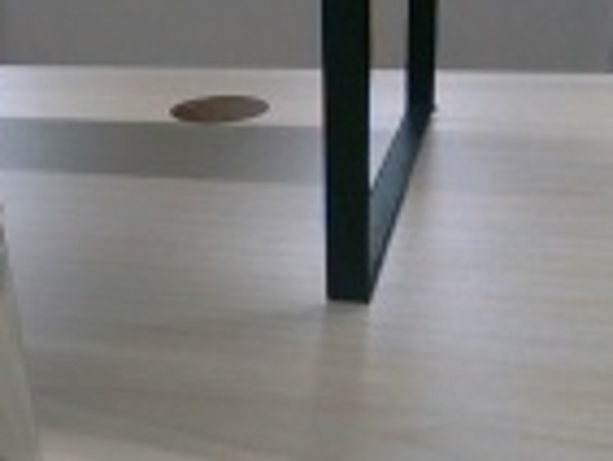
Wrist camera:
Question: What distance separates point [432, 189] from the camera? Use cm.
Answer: 47.2 cm

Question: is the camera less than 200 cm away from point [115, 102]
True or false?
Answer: true

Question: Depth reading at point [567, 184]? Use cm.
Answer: 47.8 cm

